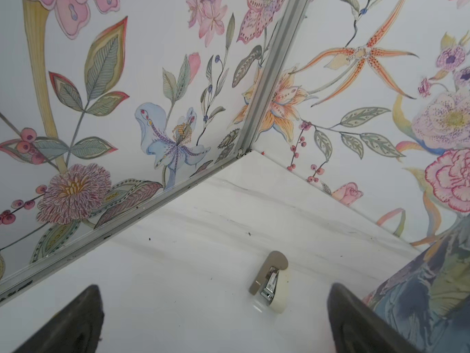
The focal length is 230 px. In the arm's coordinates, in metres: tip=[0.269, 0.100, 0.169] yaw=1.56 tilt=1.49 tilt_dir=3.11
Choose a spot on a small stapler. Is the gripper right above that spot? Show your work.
Small stapler: pixel (269, 283)
Spot straight below the gripper: below the image
Offset right in the image: about 0.113 m
Offset up in the image: about 0.114 m
Image right, in the arm's axes = (cos(yaw), sin(yaw)) = (cos(1.56), sin(1.56)) = (0.011, 1.000)
Image up, in the arm's axes = (-sin(yaw), cos(yaw)) = (-1.000, 0.011)
Move = offset right * image right + offset up * image up = 0.113 * (0.011, 1.000) + 0.114 * (-1.000, 0.011) = (-0.113, 0.114) m
Goal = tip + move = (0.269, 0.100) + (-0.113, 0.114) = (0.156, 0.214) m
Length of the move = sqrt((-0.113)^2 + 0.114^2) = 0.161 m
Lined up (within 0.02 m)? 0.161 >= 0.02, so no
